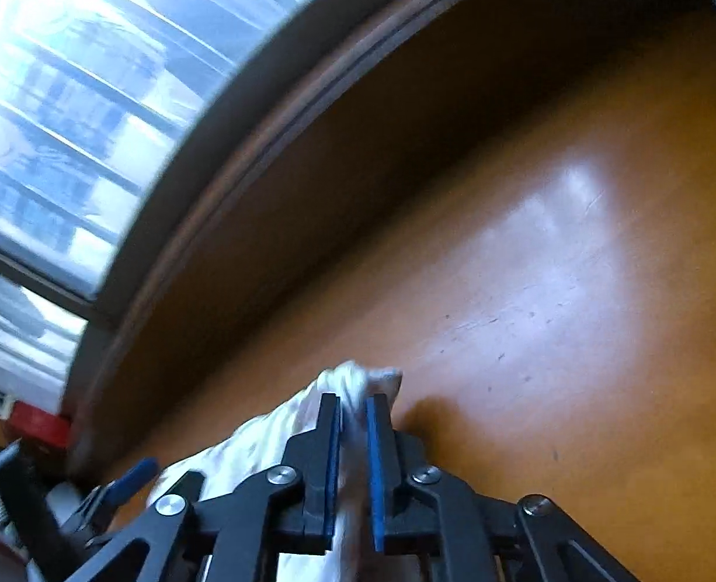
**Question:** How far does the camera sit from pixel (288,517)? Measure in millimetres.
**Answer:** 70 mm

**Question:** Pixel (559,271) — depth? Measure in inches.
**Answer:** 5.8 in

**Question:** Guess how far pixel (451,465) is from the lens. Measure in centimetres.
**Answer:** 14.2 cm

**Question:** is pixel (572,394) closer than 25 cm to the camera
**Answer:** Yep

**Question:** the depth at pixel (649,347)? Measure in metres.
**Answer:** 0.103 m

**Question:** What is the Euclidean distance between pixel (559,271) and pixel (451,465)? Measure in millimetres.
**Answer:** 101 mm

